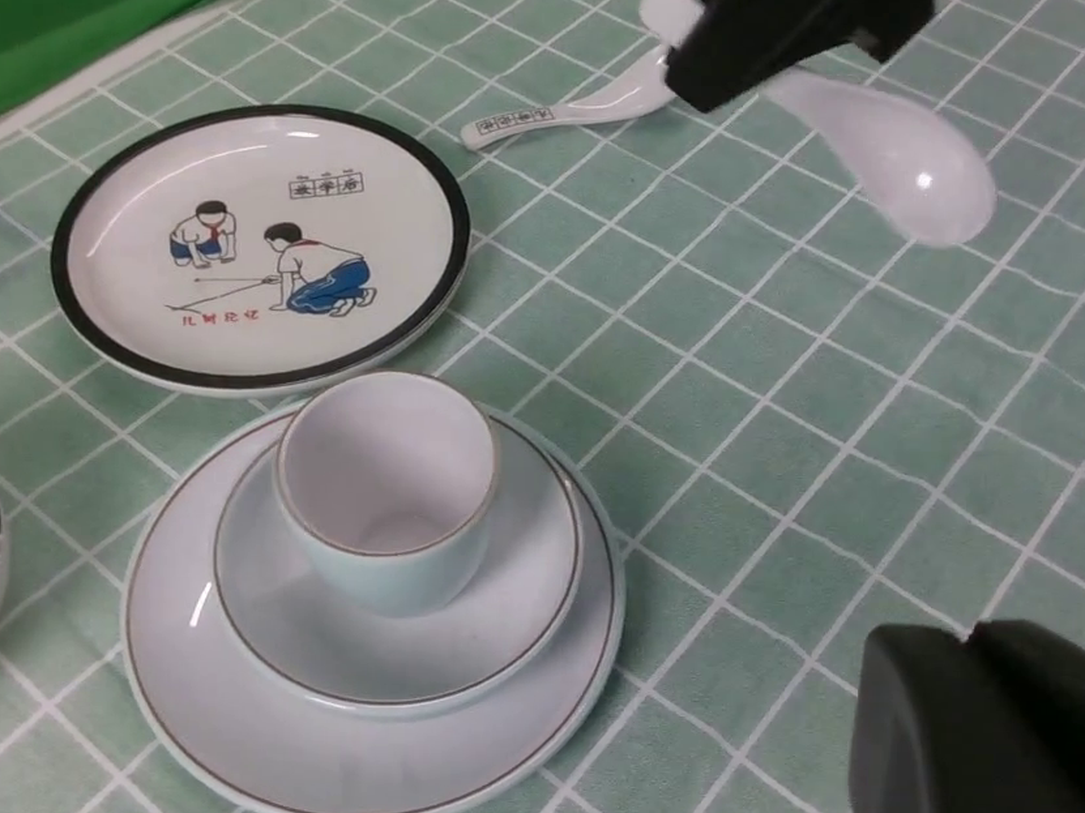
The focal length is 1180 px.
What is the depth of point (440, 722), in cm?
40.5
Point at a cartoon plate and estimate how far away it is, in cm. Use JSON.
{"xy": [263, 238], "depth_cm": 56.3}
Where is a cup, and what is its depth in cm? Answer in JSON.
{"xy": [384, 473], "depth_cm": 40.5}
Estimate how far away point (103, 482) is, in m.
0.480
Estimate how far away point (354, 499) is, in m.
0.394
